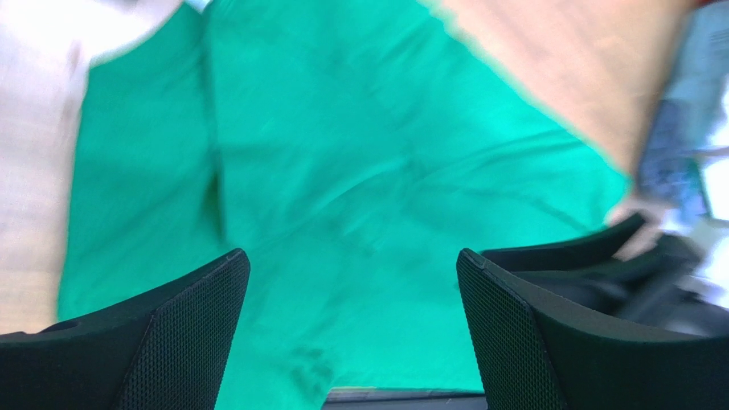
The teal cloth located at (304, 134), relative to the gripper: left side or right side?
Left
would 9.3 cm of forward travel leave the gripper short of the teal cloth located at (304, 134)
Yep
